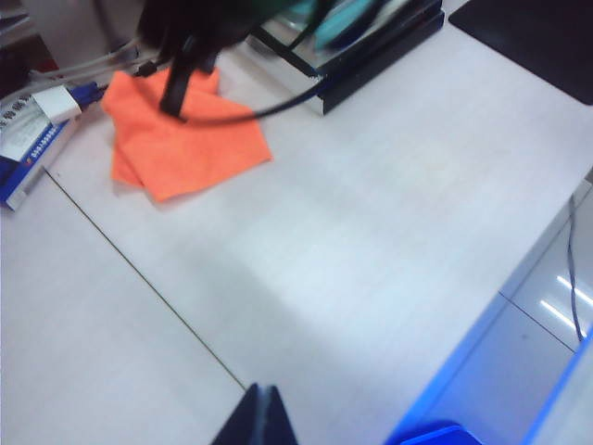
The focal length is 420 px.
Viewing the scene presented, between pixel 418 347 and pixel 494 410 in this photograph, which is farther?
pixel 494 410

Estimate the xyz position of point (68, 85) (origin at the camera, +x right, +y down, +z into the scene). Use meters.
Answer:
(-0.310, -0.181, 0.554)

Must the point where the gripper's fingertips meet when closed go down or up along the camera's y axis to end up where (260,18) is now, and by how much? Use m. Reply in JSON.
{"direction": "up", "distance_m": 0.162}

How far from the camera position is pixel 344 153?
0.571m

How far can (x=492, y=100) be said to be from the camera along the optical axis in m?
0.636

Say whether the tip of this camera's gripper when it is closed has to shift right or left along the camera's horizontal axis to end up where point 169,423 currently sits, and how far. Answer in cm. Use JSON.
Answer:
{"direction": "left", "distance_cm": 12.0}

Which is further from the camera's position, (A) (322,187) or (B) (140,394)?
(A) (322,187)

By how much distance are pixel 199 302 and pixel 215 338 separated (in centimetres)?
4.4

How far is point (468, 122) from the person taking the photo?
2.006 feet

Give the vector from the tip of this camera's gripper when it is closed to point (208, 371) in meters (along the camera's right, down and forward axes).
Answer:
(-0.089, 0.112, 0.334)

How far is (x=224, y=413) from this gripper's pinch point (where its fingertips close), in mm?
356

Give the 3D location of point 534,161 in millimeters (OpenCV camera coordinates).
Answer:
(318, -85, 585)

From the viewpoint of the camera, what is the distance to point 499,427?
3.769 feet

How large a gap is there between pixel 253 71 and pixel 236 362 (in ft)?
1.381

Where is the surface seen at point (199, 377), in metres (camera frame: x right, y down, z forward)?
(-0.106, 0.155, 0.426)

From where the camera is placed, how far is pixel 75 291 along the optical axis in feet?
1.507

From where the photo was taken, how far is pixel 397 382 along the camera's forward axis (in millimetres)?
435

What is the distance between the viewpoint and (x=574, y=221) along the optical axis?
1.485 meters

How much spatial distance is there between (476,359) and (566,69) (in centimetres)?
85.6

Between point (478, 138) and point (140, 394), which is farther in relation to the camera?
point (478, 138)

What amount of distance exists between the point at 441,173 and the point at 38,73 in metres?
0.553

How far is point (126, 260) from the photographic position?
483 mm

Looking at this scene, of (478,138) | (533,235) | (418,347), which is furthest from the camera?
(478,138)

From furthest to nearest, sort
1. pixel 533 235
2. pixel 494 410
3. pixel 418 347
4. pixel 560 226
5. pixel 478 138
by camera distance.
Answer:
pixel 560 226 > pixel 494 410 > pixel 478 138 > pixel 533 235 > pixel 418 347

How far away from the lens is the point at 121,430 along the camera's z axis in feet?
1.311

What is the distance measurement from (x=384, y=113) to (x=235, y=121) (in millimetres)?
216

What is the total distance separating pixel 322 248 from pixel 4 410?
0.358 meters
